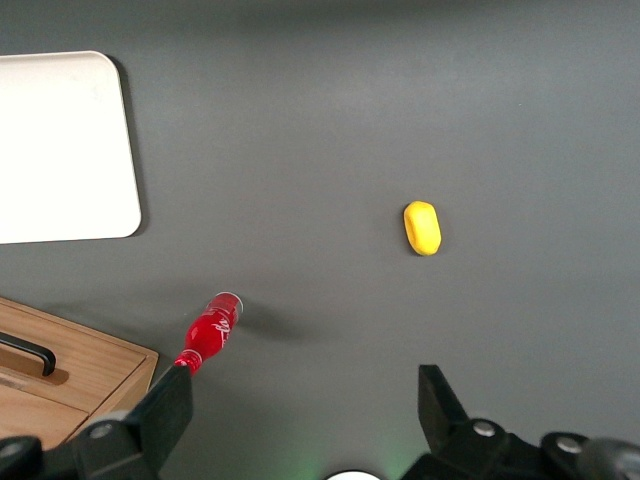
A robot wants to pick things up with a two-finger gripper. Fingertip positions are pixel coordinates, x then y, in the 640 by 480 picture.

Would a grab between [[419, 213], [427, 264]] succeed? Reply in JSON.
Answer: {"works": false, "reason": "finger_hits_object"}

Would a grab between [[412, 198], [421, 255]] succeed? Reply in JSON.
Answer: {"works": true}

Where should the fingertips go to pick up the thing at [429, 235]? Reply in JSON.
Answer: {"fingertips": [[399, 232], [440, 221]]}

